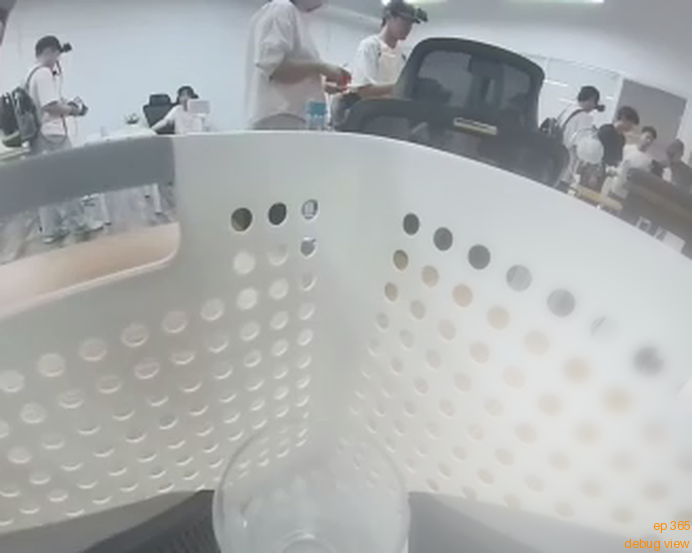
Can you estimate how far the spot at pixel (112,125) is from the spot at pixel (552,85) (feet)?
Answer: Roughly 21 ft
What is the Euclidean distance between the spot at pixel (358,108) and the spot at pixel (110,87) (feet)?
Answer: Roughly 17 ft
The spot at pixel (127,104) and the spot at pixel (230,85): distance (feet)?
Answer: Roughly 5 ft
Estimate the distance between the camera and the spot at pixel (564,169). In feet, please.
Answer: Roughly 2 ft
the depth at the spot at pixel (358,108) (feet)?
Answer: Roughly 2 ft
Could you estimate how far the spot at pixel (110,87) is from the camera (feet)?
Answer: Roughly 12 ft
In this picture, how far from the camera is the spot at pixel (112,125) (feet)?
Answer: Roughly 13 ft
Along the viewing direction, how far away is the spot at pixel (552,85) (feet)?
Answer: Roughly 13 ft
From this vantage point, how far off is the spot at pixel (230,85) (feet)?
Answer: Roughly 16 ft
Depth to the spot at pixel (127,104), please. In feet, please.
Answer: Roughly 13 ft
